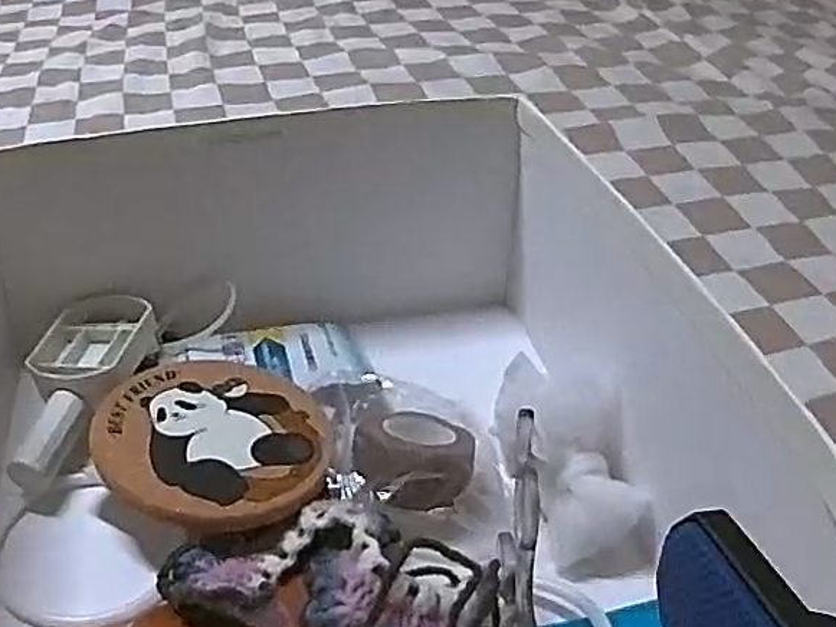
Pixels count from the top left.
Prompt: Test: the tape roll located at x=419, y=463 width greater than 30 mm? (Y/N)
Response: Y

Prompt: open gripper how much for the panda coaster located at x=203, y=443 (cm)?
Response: Roughly 9.1 cm

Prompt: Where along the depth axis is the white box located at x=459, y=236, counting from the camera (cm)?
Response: Roughly 43.4 cm

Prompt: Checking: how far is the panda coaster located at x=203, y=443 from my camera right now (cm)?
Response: Roughly 33.7 cm

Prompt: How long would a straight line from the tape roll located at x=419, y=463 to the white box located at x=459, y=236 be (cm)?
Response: Roughly 15.0 cm

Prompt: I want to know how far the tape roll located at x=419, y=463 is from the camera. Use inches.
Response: Roughly 12.4 in

